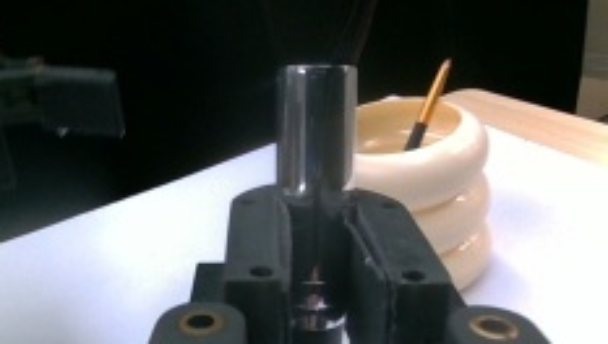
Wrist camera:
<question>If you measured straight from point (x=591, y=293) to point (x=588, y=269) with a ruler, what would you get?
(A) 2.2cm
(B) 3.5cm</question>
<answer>(A)</answer>
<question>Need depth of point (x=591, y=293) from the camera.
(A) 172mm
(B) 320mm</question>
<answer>(B)</answer>
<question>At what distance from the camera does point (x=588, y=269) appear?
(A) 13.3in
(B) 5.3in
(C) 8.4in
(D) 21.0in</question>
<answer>(A)</answer>
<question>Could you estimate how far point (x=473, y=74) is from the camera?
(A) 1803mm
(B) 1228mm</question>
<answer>(B)</answer>
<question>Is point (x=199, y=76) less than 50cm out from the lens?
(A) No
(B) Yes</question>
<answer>(A)</answer>
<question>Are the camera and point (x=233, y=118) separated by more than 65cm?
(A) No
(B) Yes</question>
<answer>(B)</answer>
